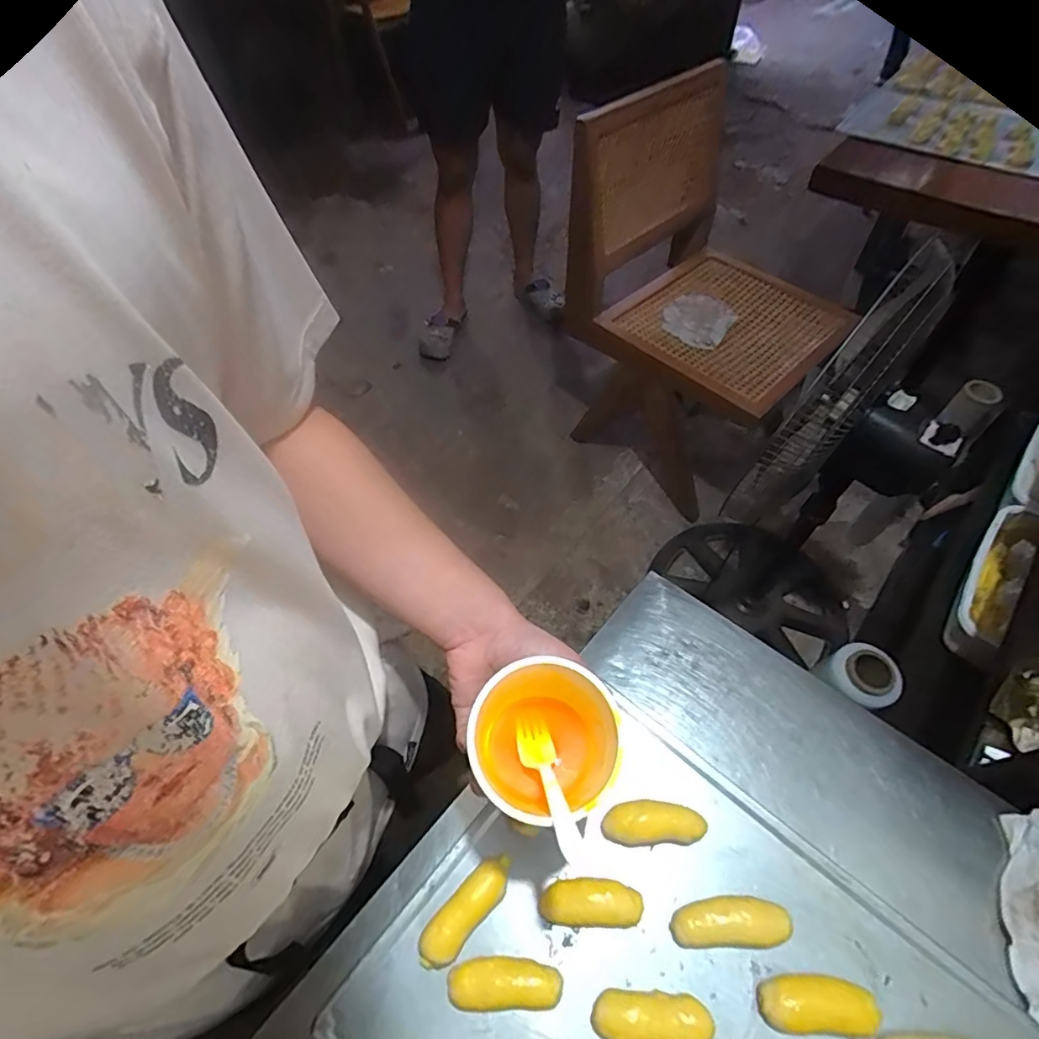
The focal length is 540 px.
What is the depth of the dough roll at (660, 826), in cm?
43.4
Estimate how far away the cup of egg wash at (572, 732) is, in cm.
35.4
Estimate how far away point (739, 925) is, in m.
0.383
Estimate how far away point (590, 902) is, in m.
0.397
